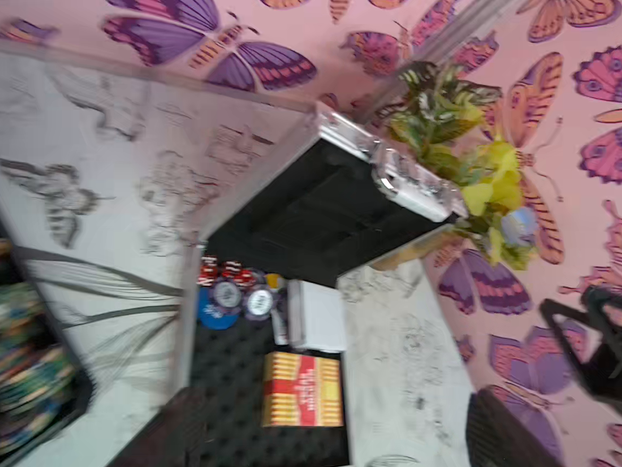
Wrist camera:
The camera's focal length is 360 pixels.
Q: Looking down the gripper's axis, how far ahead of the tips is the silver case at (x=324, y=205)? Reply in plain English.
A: The along-axis distance from the fingertips to the silver case at (x=324, y=205) works out to 10.4 inches.
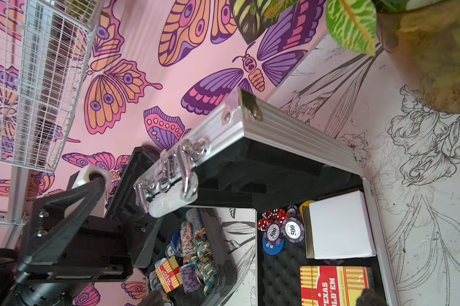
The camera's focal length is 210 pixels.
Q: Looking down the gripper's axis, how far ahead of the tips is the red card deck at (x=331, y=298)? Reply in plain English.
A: The along-axis distance from the fingertips to the red card deck at (x=331, y=298) works out to 4.4 inches.
